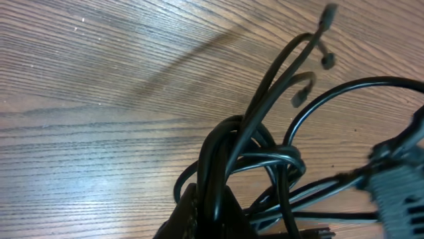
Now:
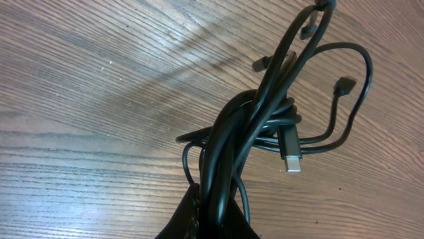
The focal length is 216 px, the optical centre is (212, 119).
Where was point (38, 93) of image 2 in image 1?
[11, 66]
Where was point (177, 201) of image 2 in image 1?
[185, 163]
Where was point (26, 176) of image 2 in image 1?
[25, 157]
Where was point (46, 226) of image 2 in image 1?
[61, 202]
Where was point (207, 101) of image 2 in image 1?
[201, 52]
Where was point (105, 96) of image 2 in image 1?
[86, 61]
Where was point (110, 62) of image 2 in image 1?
[83, 20]
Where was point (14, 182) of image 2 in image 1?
[15, 165]
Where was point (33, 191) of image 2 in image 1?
[38, 171]
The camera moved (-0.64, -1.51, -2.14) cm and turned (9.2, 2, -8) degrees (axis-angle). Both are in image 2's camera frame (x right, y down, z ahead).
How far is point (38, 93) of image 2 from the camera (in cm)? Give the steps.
Match in image 1: (11, 66)
Lens distortion: small
Corrected for the turn = (11, 66) rotated by (-9.2, -2, 8) degrees = (11, 73)
Parallax in x = 11 - 38 = -27 px
Pixels from centre = 11 - 212 = -201 px
Depth = (focal length * move right - pixels from centre * move ahead) / parallax = (216 * (-0.64) - (-201) * (-2.14)) / (-27) = (-138.24 - 430.14) / (-27) = -568.38 / (-27) = 21.1 cm
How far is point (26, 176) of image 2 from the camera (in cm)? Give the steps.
Match in image 1: (25, 157)
Lens distortion: small
Corrected for the turn = (25, 157) rotated by (-9.2, -2, 8) degrees = (-1, 167)
Parallax in x = -1 - 26 = -27 px
Pixels from centre = -1 - 212 = -213 px
Depth = (focal length * move right - pixels from centre * move ahead) / parallax = (216 * (-0.64) - (-213) * (-2.14)) / (-27) = (-138.24 - 455.82) / (-27) = -594.06 / (-27) = 22.0 cm
